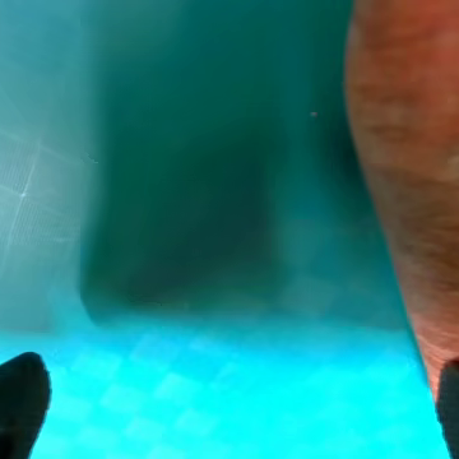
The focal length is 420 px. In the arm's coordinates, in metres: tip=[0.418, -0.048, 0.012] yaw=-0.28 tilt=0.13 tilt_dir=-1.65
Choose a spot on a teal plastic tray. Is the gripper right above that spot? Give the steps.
Teal plastic tray: at (125, 120)
Spot straight below the gripper: (239, 323)
Gap right in the picture ≈ -0.022 m
Gap up in the picture ≈ 0.054 m
Picture right, in the arm's axes = (cos(yaw), sin(yaw)) = (cos(-0.28), sin(-0.28)) = (0.961, -0.276)
Picture up, in the arm's axes = (-sin(yaw), cos(yaw)) = (0.276, 0.961)
Move = gap right × picture right + gap up × picture up = -0.022 × (0.961, -0.276) + 0.054 × (0.276, 0.961) = (-0.006, 0.058) m
Target = tip + move = (0.418, -0.048) + (-0.006, 0.058) = (0.412, 0.010) m
Distance to move = √((-0.006)² + 0.058²) = 0.058 m
Lined up (within 0.02 m)? 0.058 ≥ 0.02, so no
